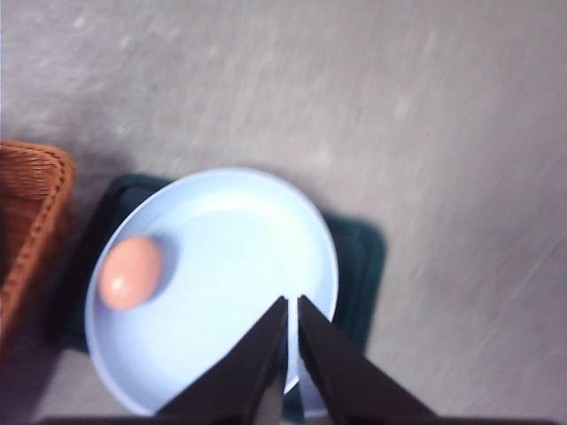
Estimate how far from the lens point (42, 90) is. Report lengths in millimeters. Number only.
458

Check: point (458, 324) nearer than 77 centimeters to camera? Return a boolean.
True

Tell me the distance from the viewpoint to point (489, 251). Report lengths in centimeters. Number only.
32.8

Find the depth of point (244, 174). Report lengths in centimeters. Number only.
34.4

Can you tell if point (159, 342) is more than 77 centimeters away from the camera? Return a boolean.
False

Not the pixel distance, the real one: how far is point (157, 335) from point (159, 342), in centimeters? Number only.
0.6

